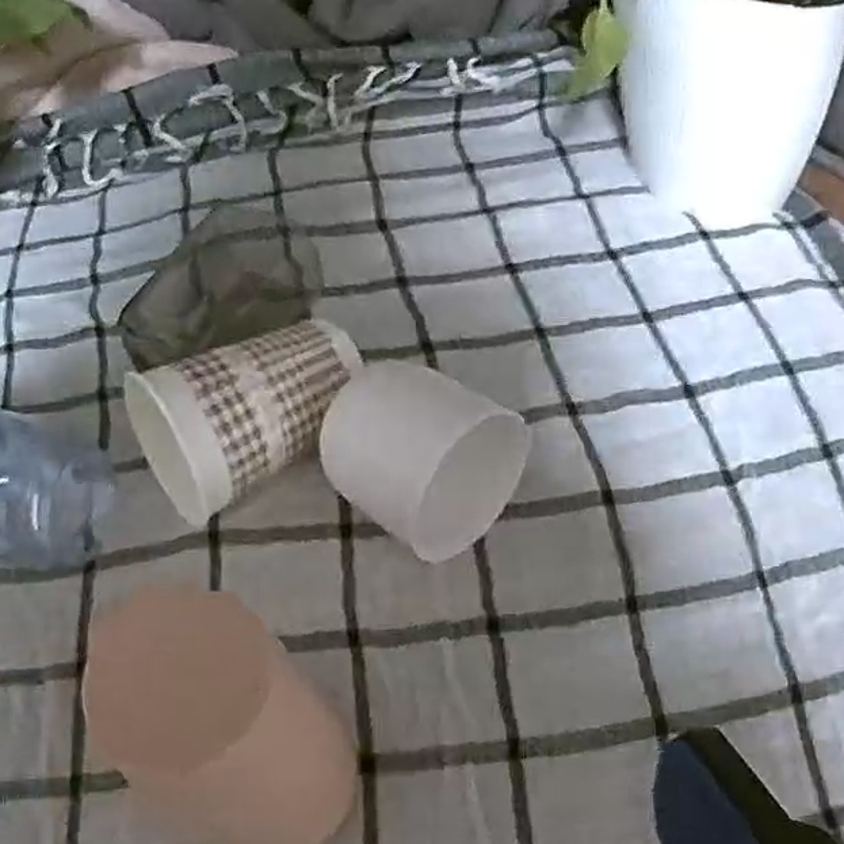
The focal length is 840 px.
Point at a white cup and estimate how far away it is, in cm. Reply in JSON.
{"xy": [423, 457], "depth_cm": 30.4}
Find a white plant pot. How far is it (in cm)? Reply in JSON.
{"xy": [726, 98], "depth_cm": 36.5}
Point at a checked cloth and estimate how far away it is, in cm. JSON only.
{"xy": [579, 721], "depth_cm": 30.1}
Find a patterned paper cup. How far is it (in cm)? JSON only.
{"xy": [240, 415], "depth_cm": 33.7}
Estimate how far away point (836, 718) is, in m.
0.277
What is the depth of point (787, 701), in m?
0.286
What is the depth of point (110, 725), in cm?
22.1
